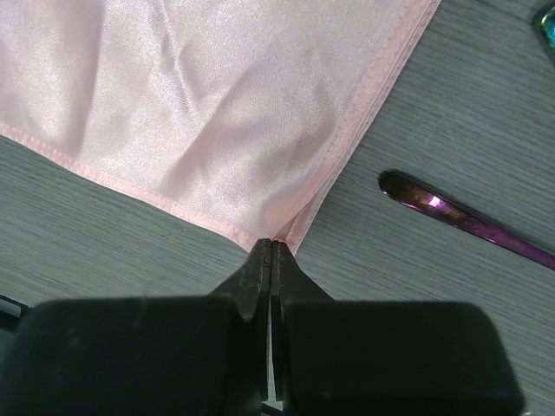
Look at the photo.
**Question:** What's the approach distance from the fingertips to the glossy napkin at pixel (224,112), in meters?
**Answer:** approx. 0.04 m

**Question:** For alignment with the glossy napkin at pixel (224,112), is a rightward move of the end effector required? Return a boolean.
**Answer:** false

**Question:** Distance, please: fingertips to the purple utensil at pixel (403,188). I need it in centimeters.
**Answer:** approx. 6 cm

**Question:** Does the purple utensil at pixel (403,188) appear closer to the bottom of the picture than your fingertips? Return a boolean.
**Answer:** false

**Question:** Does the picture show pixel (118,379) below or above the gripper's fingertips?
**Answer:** below

